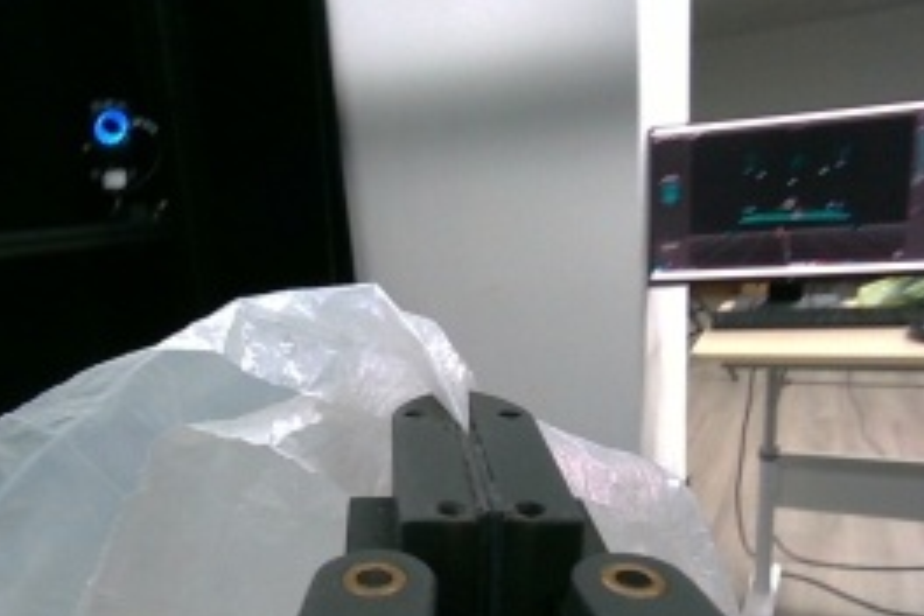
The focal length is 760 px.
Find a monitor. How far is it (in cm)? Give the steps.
Pixel: (803, 194)
Endpoints: (802, 115), (808, 276)
Span in the image = sqrt((808 - 802)^2 + (276 - 115)^2) = 161 px
Actual span: about 34.0 cm
Distance from the camera = focal length * actual span / span in the image = 760 * 34.0 / 161 = 160.5 cm
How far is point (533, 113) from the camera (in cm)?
175.1
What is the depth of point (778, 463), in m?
1.805
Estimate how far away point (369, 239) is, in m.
2.013
